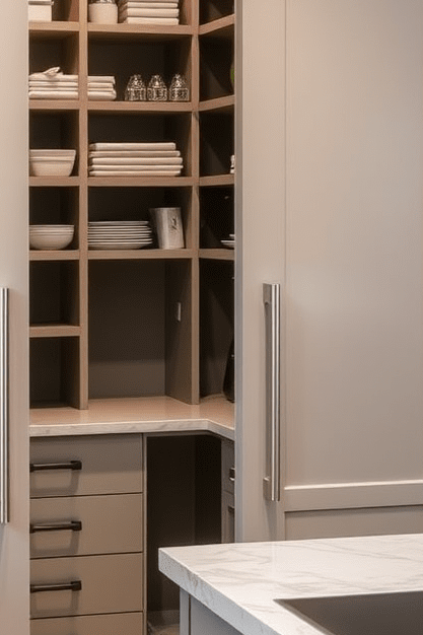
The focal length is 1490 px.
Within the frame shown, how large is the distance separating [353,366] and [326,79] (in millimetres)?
632

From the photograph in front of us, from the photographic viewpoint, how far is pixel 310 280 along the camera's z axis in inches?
129

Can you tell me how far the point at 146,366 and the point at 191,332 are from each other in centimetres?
35

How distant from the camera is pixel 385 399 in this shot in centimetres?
335

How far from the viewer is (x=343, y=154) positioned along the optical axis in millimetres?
3299

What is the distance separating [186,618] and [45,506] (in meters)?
2.25

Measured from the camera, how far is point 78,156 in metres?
4.67

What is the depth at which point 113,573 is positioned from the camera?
448 cm

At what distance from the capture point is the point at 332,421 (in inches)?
130

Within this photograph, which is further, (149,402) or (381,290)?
(149,402)

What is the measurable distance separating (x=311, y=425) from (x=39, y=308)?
1836 millimetres

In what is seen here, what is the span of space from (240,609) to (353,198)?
1603mm

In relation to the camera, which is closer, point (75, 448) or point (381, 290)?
point (381, 290)

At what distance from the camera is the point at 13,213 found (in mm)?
3089

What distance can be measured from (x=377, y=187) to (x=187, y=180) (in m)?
1.51

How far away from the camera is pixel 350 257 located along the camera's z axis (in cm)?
331

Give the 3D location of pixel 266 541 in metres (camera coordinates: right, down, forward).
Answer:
(0.12, 0.49, 3.24)

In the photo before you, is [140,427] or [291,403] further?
[140,427]

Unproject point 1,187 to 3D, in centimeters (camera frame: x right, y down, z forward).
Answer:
(-44, -27, 308)

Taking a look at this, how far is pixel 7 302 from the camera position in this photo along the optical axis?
3088mm

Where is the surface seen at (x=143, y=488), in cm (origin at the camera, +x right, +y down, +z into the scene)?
(-20, 51, 447)
